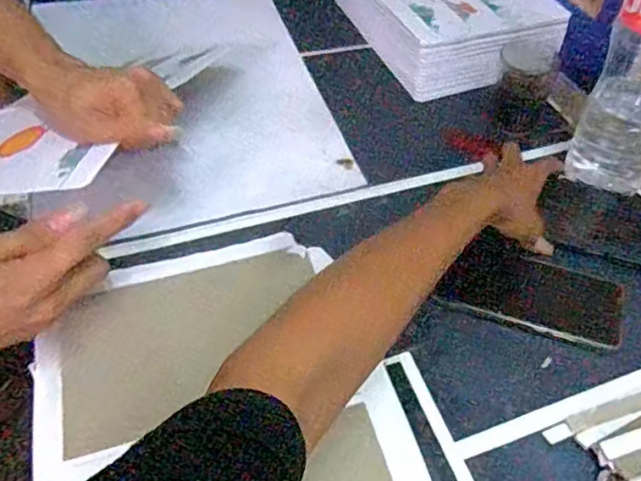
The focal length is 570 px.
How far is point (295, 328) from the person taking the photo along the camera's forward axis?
11.42 inches

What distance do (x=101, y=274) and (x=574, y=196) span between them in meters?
0.45

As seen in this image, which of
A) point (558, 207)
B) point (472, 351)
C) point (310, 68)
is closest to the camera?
point (472, 351)

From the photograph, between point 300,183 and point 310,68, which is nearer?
point 300,183

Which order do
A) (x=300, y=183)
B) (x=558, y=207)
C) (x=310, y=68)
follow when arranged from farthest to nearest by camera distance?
(x=310, y=68), (x=300, y=183), (x=558, y=207)

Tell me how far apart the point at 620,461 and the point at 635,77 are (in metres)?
0.36

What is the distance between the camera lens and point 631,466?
1.222ft

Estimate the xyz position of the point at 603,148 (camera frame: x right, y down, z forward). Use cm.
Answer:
(29.7, -9.7, 56.4)

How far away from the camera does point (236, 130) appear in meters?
0.69

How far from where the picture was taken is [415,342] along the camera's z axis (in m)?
0.48

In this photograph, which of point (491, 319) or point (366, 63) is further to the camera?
point (366, 63)

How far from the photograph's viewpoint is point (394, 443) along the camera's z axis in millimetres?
419

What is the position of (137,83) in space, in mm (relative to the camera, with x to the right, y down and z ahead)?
(-144, -126, 491)

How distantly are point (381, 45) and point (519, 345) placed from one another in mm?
454

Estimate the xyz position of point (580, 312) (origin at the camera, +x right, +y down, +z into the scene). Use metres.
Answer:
(0.241, 0.067, 0.494)

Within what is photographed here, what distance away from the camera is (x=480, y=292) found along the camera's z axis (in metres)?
0.51

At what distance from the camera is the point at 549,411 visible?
428 mm

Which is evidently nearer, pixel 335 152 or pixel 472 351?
pixel 472 351

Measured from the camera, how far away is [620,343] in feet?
1.53

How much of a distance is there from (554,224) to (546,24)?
29.0 cm

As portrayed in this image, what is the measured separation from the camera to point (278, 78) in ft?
2.46

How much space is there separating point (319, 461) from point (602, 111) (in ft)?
1.42

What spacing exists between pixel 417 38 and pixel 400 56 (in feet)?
0.10
